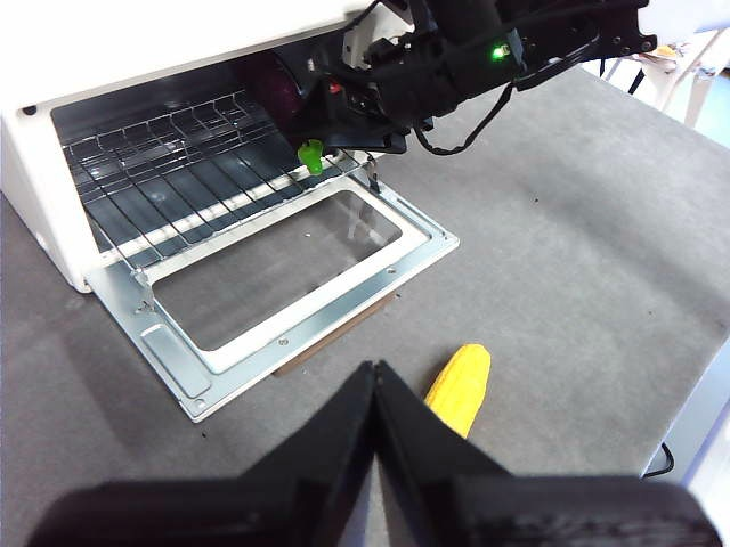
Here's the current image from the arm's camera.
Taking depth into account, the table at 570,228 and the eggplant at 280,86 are 36.9 cm apart.
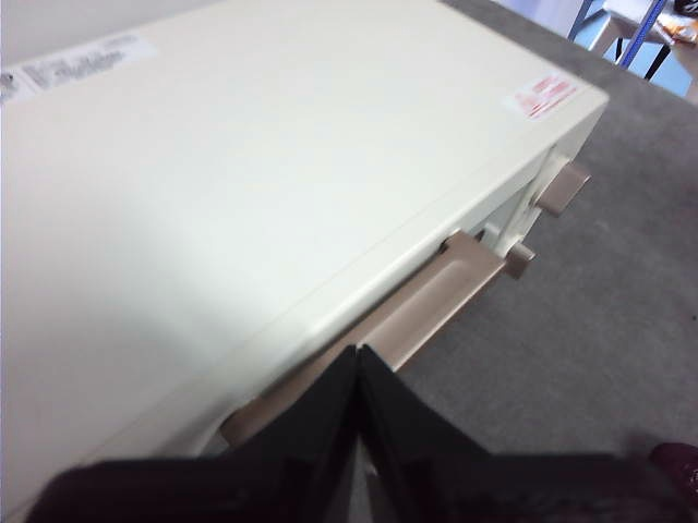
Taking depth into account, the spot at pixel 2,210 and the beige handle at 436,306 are 17.0 cm apart.
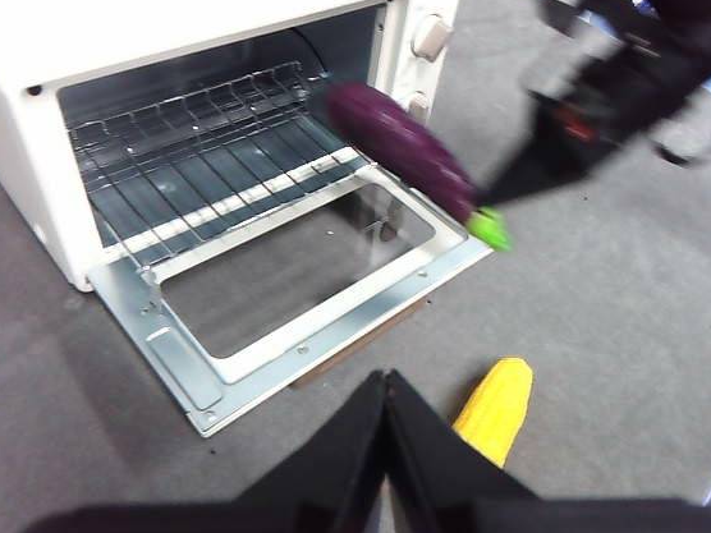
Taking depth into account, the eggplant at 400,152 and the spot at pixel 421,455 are 29.5 cm apart.
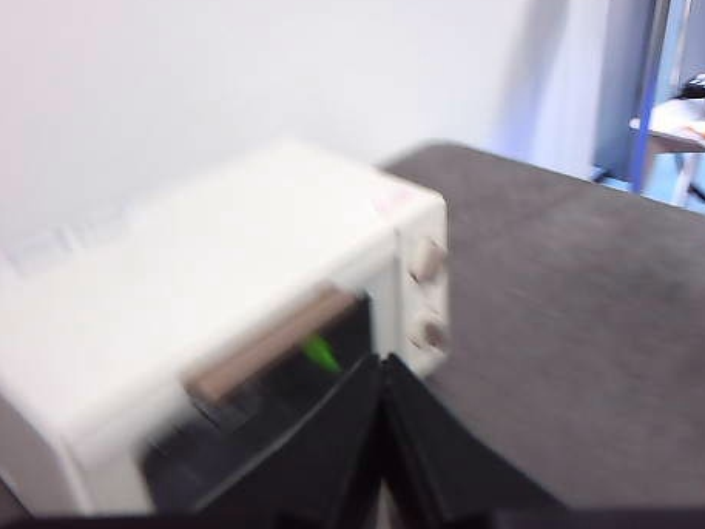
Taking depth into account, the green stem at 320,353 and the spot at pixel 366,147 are 59.8 cm apart.
